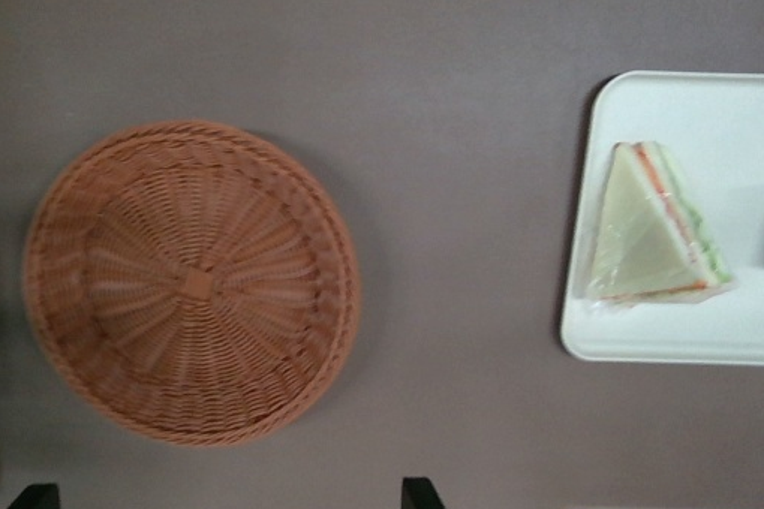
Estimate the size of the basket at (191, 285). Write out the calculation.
Real size ≈ 29.2 cm
Opposite edges: (73, 163), (312, 402)
Size in pixels = √((312 - 73)² + (402 - 163)²) = 338 px
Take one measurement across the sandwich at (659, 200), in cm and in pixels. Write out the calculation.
Real size ≈ 14.1 cm
Opposite edges: (659, 144), (659, 300)
Size in pixels = 300 - 144 = 156 px
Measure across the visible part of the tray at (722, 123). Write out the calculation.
Real size ≈ 27.1 cm
Opposite edges: (673, 361), (682, 72)
Size in pixels = √((682 - 673)² + (361 - 72)²) = 289 px
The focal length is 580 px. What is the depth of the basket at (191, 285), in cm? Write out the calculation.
Depth = focal length × real size / size in pixels = 580 × 29.2 / 338 = 50.1 cm
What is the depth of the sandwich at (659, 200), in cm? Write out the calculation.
Depth = focal length × real size / size in pixels = 580 × 14.1 / 156 = 52.4 cm
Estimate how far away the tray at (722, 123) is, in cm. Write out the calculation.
Depth = focal length × real size / size in pixels = 580 × 27.1 / 289 = 54.4 cm
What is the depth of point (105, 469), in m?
0.618
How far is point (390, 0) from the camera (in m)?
0.492
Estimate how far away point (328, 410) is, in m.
0.595
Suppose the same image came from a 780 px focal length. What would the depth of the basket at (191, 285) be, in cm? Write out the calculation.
Depth = focal length × real size / size in pixels = 780 × 29.2 / 338 = 67.4 cm
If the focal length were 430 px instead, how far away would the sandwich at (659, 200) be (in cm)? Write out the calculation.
Depth = focal length × real size / size in pixels = 430 × 14.1 / 156 = 38.9 cm
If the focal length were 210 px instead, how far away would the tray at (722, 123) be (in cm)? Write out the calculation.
Depth = focal length × real size / size in pixels = 210 × 27.1 / 289 = 19.7 cm
